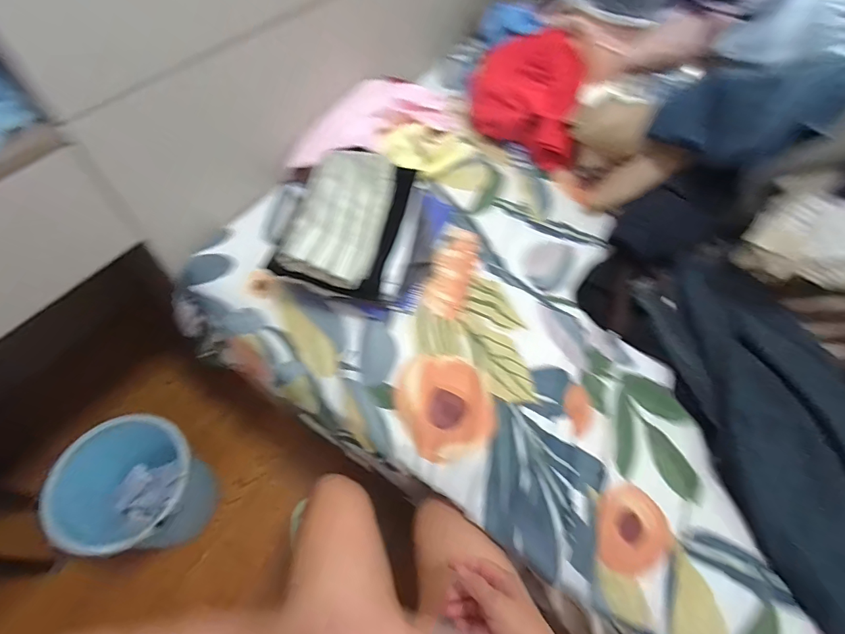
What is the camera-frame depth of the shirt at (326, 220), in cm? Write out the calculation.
Edge pixels: (367, 151), (317, 280)
Real size across the view ~ 21.0 cm
Size in pixels = sqrt((367 - 317)**2 + (280 - 151)**2) = 138 px
Focal length ~ 430 px
Distance from the camera = focal length * real size / size in pixels = 430 * 21.0 / 138 = 65.4 cm
